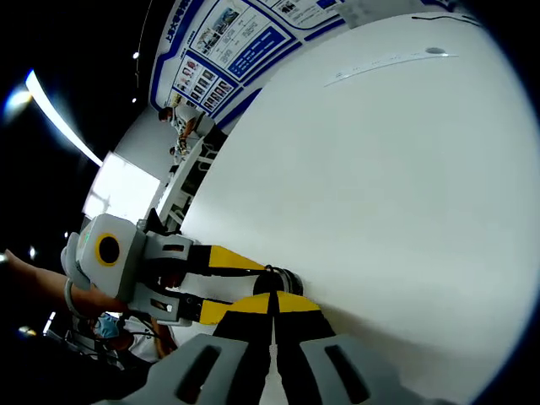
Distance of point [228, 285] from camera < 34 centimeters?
Yes.
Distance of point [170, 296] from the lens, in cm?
11.9 centimeters.
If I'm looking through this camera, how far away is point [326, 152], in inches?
7.6 inches.
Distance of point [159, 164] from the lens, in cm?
332.8 centimeters.
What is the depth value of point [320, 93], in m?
0.281 meters.
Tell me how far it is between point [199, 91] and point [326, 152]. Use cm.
323.7 centimeters.
